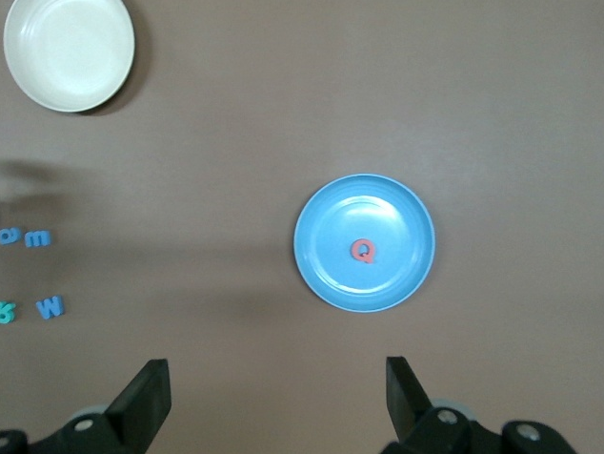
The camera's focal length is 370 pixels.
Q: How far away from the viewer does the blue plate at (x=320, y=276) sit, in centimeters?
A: Roughly 54 cm.
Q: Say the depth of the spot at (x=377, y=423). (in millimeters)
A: The depth is 563 mm.
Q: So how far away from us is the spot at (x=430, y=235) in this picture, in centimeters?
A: Looks like 52 cm.
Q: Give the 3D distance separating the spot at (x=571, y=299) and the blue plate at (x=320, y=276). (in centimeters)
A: Estimated: 36 cm.
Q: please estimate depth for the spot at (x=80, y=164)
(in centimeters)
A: About 57 cm.
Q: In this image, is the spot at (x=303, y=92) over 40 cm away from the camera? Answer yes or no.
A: yes
